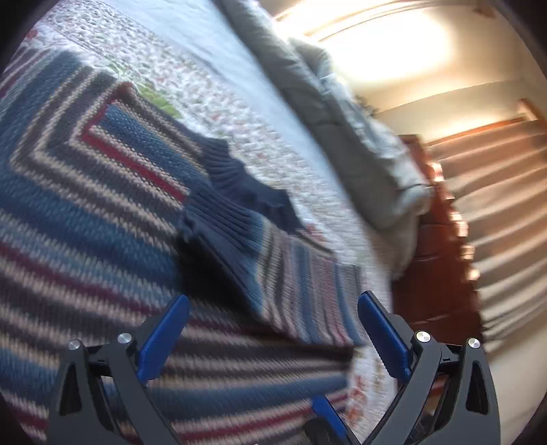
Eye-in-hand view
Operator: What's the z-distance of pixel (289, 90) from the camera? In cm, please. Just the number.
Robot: 57.0
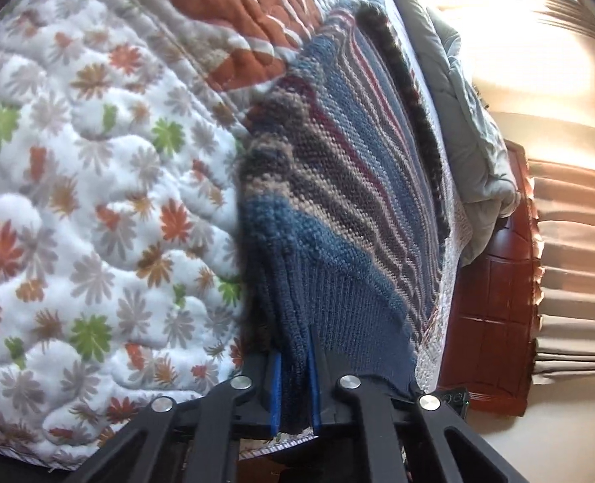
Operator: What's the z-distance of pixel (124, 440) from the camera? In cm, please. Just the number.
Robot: 4.1
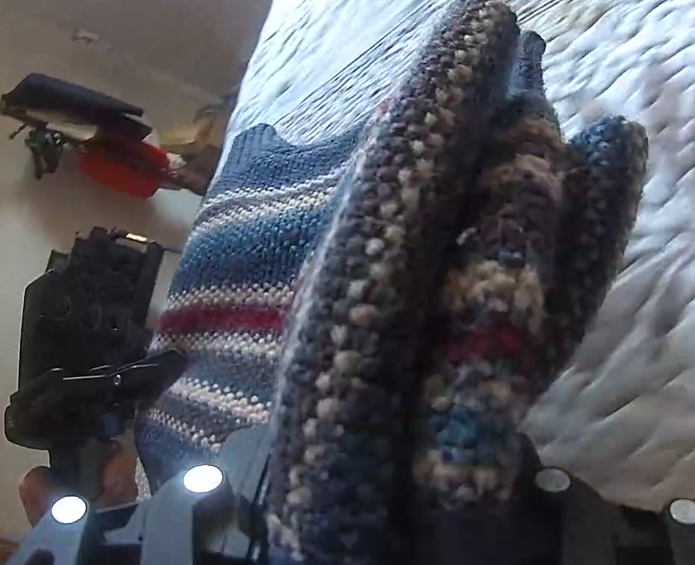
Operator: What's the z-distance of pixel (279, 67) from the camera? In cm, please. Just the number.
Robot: 101.1
